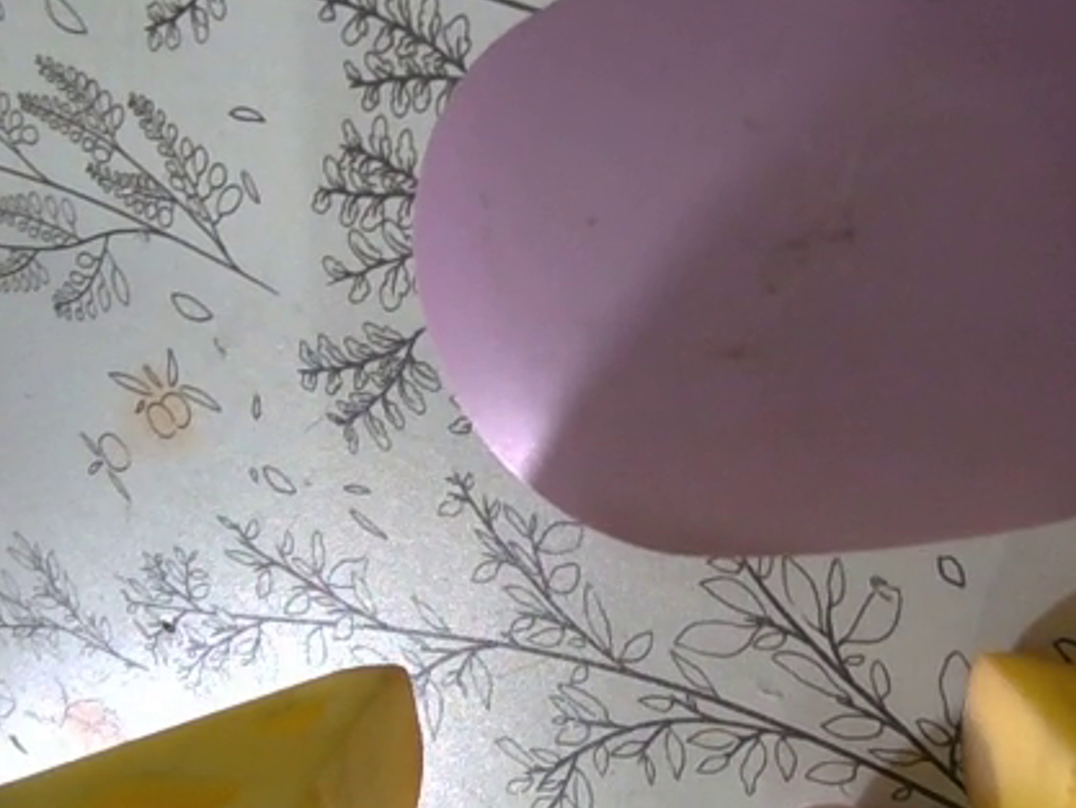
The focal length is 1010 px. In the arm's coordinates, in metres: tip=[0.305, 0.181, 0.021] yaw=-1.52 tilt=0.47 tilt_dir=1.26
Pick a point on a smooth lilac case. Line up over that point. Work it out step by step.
Smooth lilac case: pixel (888, 218)
Going straight down, the gripper lands at: (737, 650)
Gap right in the image ≈ 0.021 m
Gap up in the image ≈ 0.050 m
Image right, in the arm's axes = (cos(yaw), sin(yaw)) = (cos(-1.52), sin(-1.52)) = (0.051, -0.999)
Image up, in the arm's axes = (-sin(yaw), cos(yaw)) = (0.999, 0.051)
Move = gap right × image right + gap up × image up = 0.021 × (0.051, -0.999) + 0.050 × (0.999, 0.051) = (0.051, -0.018) m
Goal = tip + move = (0.305, 0.181) + (0.051, -0.018) = (0.356, 0.163) m
Distance to move = √(0.051² + (-0.018)²) = 0.054 m
Lined up to begin with (within 0.02 m)? 0.054 ≥ 0.02, so no
